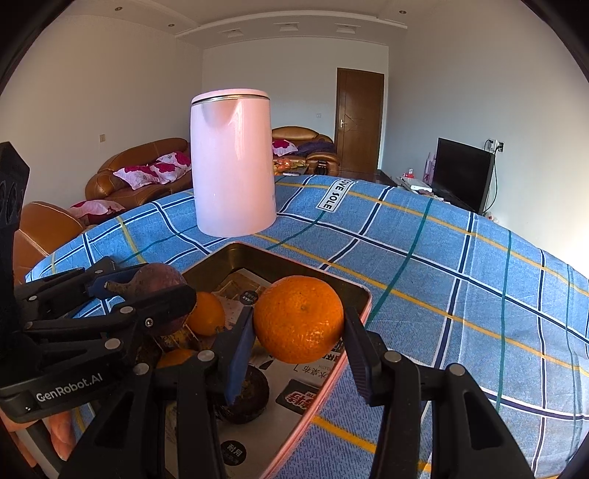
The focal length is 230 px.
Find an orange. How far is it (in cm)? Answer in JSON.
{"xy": [299, 313], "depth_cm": 10.2}
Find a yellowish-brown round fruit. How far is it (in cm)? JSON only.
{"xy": [176, 356], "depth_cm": 12.8}
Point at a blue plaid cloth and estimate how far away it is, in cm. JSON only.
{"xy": [461, 290], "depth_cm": 22.6}
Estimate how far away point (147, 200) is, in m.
1.59
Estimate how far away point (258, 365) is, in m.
0.16
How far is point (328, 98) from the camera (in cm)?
335.6
